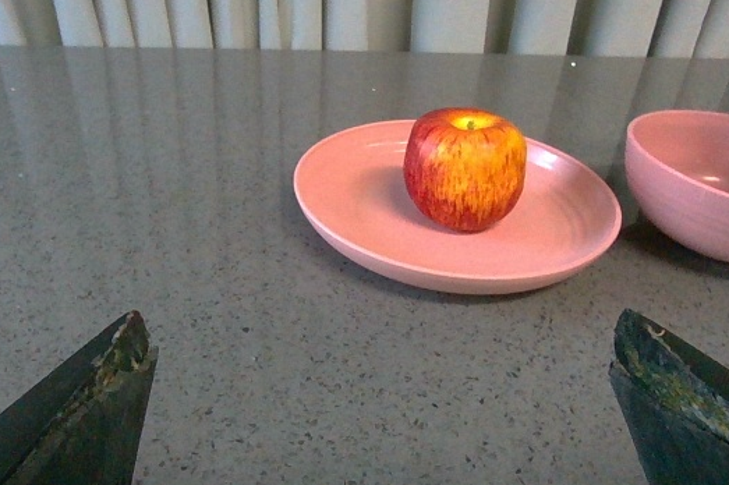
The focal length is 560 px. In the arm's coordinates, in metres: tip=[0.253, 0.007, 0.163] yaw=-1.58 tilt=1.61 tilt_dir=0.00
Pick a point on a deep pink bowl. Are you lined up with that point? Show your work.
Deep pink bowl: at (700, 187)
Spot straight below the gripper: below the picture
Error right in the picture: about 0.180 m
Error up in the picture: about 0.166 m
Picture right, in the arm's axes = (cos(yaw), sin(yaw)) = (cos(-1.58), sin(-1.58)) = (-0.009, -1.000)
Picture up, in the arm's axes = (-sin(yaw), cos(yaw)) = (1.000, -0.009)
Move = error right * picture right + error up * picture up = 0.180 * (-0.009, -1.000) + 0.166 * (1.000, -0.009) = (0.164, -0.181) m
Target = tip + move = (0.253, 0.007) + (0.164, -0.181) = (0.417, -0.174) m
Length of the move = sqrt(0.164^2 + (-0.181)^2) = 0.244 m
Lined up (within 0.02 m)? 0.244 >= 0.02, so no
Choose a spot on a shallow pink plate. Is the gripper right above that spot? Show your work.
Shallow pink plate: at (349, 194)
Spot straight below the gripper: below the picture
Error right in the picture: about 0.013 m
Error up in the picture: about 0.251 m
Picture right, in the arm's axes = (cos(yaw), sin(yaw)) = (cos(-1.58), sin(-1.58)) = (-0.009, -1.000)
Picture up, in the arm's axes = (-sin(yaw), cos(yaw)) = (1.000, -0.009)
Move = error right * picture right + error up * picture up = 0.013 * (-0.009, -1.000) + 0.251 * (1.000, -0.009) = (0.251, -0.015) m
Target = tip + move = (0.253, 0.007) + (0.251, -0.015) = (0.504, -0.008) m
Length of the move = sqrt(0.251^2 + (-0.015)^2) = 0.251 m
Lined up (within 0.02 m)? 0.251 >= 0.02, so no
